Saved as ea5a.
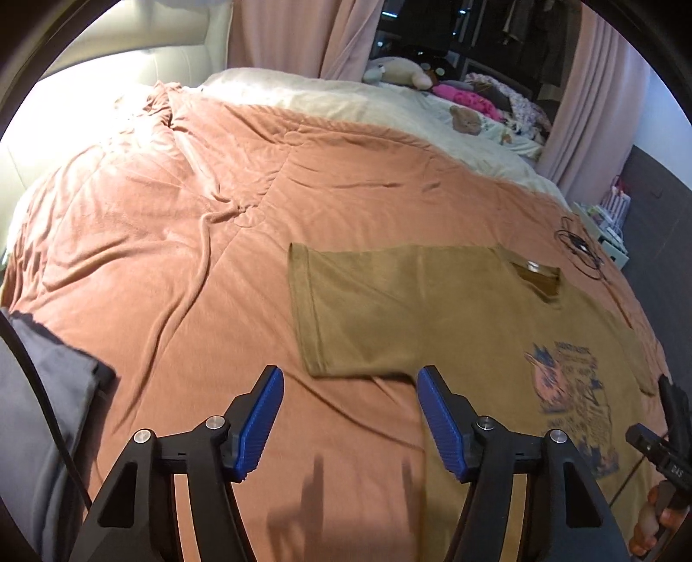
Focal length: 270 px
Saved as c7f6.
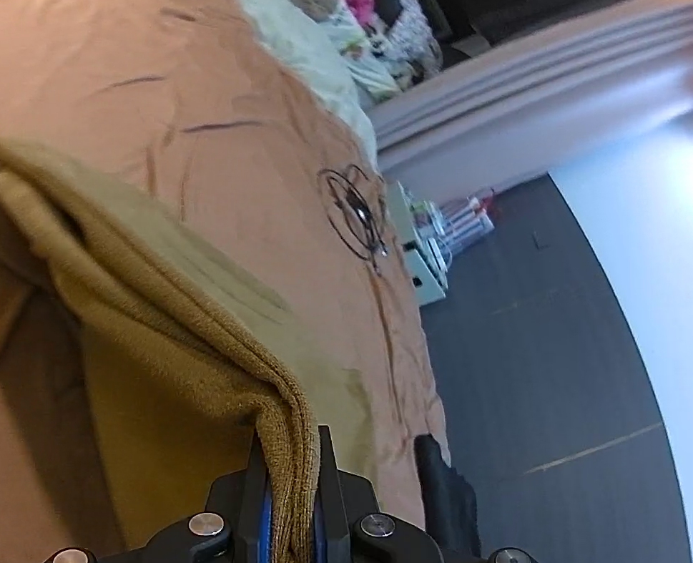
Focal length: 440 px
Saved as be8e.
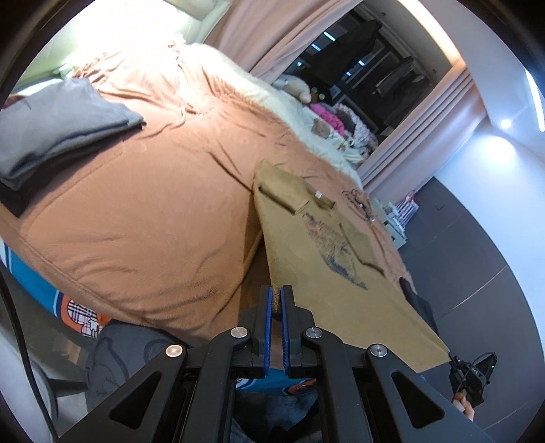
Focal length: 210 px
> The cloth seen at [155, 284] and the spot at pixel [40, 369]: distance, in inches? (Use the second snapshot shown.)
The distance from the cloth seen at [155, 284] to the spot at pixel [40, 369] is 6.0 in.
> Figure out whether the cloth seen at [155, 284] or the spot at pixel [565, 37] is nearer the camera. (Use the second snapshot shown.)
Comparing how far the spot at pixel [565, 37] and the cloth seen at [155, 284] are from the camera, the nearer is the cloth seen at [155, 284].
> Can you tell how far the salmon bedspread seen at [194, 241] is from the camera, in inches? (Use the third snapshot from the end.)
Looking through the camera, the salmon bedspread seen at [194, 241] is about 12.7 in away.
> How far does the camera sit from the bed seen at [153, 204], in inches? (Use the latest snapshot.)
The distance between the lens and the bed seen at [153, 204] is 10.8 in.
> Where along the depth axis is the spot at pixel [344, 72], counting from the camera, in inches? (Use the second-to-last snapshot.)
The camera's distance to the spot at pixel [344, 72] comes out to 45.3 in.
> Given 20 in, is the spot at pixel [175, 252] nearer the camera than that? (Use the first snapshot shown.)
Yep.
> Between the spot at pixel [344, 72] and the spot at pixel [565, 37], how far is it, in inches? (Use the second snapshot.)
The real-world distance between the spot at pixel [565, 37] and the spot at pixel [344, 72] is approximately 36.7 in.
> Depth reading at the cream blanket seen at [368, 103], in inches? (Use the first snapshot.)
Looking through the camera, the cream blanket seen at [368, 103] is about 24.8 in away.
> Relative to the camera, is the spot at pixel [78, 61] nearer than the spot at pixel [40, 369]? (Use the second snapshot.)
Nope.
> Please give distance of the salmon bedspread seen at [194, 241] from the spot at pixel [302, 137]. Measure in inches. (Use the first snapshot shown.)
The segment joining the salmon bedspread seen at [194, 241] and the spot at pixel [302, 137] has a length of 17.5 in.
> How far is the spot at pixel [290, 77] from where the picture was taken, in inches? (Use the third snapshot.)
The spot at pixel [290, 77] appears at a camera distance of 53.2 in.
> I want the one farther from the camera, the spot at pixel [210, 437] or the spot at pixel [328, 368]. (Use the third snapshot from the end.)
Between the spot at pixel [210, 437] and the spot at pixel [328, 368], the more distant from the lens is the spot at pixel [328, 368].
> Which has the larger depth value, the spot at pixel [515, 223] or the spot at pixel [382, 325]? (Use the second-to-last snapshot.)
As for the spot at pixel [515, 223] and the spot at pixel [382, 325], the farther away is the spot at pixel [515, 223].
